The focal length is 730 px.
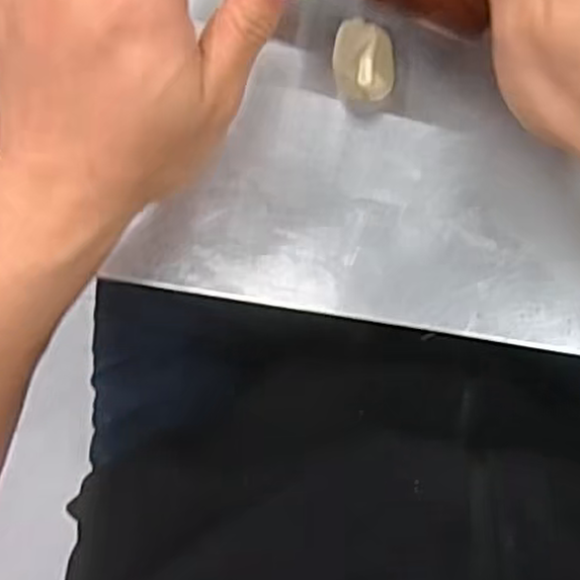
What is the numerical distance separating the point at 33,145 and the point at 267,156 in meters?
0.14

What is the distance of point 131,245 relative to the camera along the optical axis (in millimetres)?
410

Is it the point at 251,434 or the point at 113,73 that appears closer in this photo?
the point at 113,73

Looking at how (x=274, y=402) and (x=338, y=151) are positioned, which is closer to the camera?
(x=338, y=151)

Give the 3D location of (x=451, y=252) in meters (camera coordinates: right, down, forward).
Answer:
(0.088, -0.021, 0.390)

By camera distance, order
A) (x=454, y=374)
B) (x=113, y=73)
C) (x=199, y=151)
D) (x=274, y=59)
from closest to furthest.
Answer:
1. (x=113, y=73)
2. (x=199, y=151)
3. (x=274, y=59)
4. (x=454, y=374)

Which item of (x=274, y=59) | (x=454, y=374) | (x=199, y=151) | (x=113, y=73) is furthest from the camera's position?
(x=454, y=374)

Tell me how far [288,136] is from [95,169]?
13.2 cm

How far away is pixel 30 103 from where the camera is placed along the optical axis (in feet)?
0.95

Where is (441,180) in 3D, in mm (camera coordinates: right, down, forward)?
(82, -60, 386)

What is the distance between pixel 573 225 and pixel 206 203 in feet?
0.65

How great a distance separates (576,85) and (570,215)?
0.12 m

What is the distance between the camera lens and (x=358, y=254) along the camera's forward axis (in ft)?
1.29

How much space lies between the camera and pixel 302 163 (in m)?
0.40

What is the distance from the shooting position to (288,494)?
1.081 feet

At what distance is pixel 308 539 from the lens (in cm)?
28.7

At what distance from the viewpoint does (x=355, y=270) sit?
39.4 centimetres

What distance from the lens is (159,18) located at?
0.861 ft

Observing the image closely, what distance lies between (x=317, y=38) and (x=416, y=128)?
71mm

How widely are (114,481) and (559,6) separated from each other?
32.1cm

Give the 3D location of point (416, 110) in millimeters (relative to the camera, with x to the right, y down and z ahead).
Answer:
(68, -97, 386)

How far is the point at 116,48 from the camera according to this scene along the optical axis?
263mm

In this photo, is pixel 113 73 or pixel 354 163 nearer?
pixel 113 73
